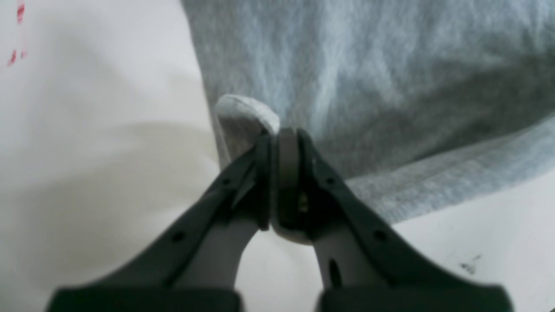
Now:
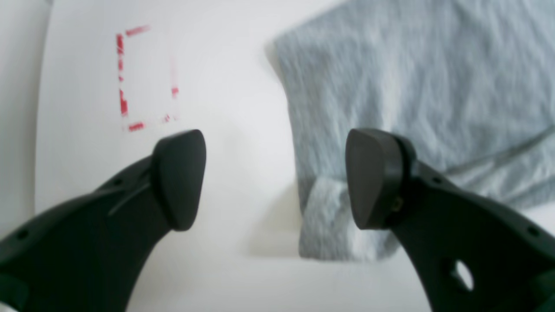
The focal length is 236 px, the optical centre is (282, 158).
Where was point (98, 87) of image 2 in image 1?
out of view
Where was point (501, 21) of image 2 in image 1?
out of view
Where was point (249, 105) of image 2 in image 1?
[134, 34]
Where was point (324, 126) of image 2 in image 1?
[244, 66]
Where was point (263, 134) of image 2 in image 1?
[160, 80]
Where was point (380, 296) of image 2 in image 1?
[313, 266]
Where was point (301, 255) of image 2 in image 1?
hidden
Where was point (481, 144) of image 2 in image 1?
[443, 91]
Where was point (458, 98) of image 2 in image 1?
[425, 22]
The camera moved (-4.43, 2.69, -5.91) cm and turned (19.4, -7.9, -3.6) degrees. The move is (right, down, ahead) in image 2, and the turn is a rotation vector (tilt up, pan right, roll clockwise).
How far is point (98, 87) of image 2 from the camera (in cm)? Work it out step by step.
Same point in image 1: out of view, so can't triangulate
Estimated depth ≈ 33.9 cm
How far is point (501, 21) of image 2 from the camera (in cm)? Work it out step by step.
Same point in image 1: out of view, so can't triangulate
Estimated depth ≈ 23.4 cm
